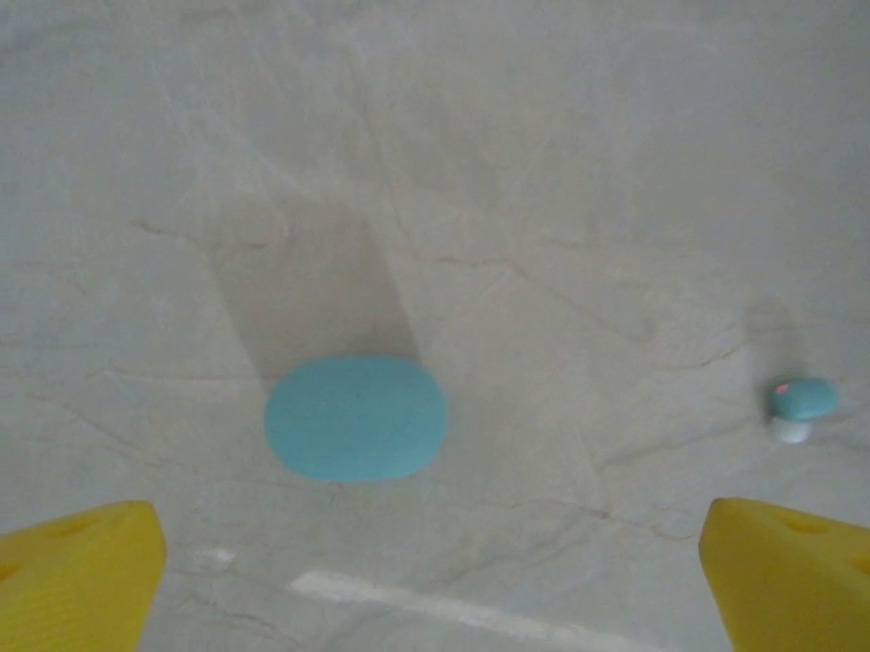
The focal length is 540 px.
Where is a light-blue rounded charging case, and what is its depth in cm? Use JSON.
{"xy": [348, 420], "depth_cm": 17.1}
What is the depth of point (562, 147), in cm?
20.7
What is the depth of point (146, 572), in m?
0.086
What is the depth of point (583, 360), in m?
0.203
